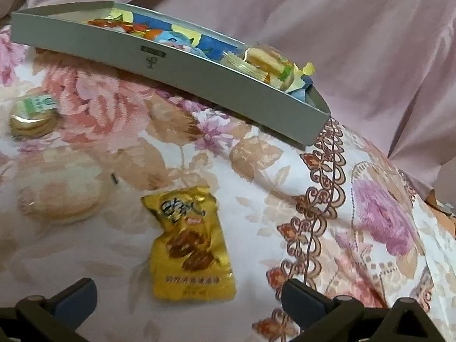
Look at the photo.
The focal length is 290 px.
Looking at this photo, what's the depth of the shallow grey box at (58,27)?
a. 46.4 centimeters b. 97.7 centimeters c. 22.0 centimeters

c

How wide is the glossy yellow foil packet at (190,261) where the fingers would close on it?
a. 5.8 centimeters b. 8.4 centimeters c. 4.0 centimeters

a

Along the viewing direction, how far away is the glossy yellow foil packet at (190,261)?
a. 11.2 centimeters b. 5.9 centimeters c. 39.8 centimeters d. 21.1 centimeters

d

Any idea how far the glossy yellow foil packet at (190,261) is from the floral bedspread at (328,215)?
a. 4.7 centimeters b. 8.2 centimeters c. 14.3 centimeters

c

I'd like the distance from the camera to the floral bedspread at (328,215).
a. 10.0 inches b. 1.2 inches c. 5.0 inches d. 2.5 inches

a

